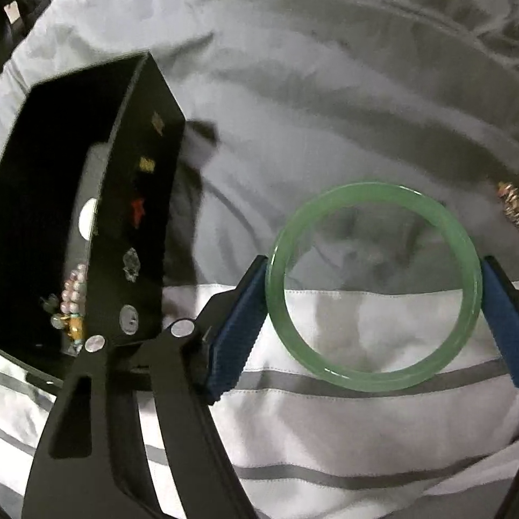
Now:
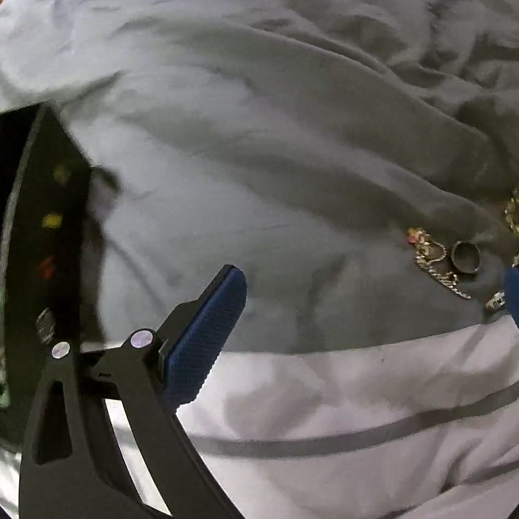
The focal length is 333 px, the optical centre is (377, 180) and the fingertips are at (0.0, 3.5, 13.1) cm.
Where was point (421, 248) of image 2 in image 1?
[510, 201]
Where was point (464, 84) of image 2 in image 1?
out of view
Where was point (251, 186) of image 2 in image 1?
[351, 137]
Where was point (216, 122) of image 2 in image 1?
[315, 79]
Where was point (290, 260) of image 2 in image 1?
[389, 205]
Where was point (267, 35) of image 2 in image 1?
[359, 2]
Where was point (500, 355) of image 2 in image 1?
out of view
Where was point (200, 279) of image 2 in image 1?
[301, 223]
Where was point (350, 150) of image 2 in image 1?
[445, 108]
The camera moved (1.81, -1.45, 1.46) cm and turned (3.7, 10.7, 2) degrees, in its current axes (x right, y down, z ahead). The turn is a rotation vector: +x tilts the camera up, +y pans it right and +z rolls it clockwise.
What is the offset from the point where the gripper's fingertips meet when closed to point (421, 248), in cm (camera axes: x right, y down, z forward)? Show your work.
Match in image 1: (510, 201)
Lens distortion: small
Corrected for the turn = (510, 201) rotated by (-3.7, -10.7, -2) degrees = (444, 218)
Disparity in y = 218 − 248 = -30 px
Pixels from centre = 218 − 180 = 38 px
Depth = (focal length × move down − pixels from centre × move ahead) ÷ disparity = (333 × (-1.45) − 38 × 1.46) ÷ (-30) = (-482.85 − 55.48) ÷ (-30) = -538.33 ÷ (-30) = 17.9 cm
Right of the camera = (x − centre x) × depth ÷ focal length = (421 − 377) × 17.9 ÷ 333 = 2.4 cm
Down from the camera = (y − centre y) × depth ÷ focal length = (248 − 180) × 17.9 ÷ 333 = 3.7 cm
Offset = (right, down, depth) − fingertips = (2.4, 3.7, 17.9) − (0.0, 3.5, 13.1) = (2.4, 0.2, 4.8) cm
Between the fingers? no
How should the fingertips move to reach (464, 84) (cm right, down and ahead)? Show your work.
Match in image 1: out of view, so can't triangulate
Depth ≈ 22.4 cm
Right of the camera ≈ 6.2 cm
Down from the camera ≈ -6.8 cm
Offset = (right, down, depth) − fingertips = (6.2, -6.8, 22.4) − (0.0, 3.5, 13.1) = (6.2, -10.3, 9.3) cm
Between the fingers? no
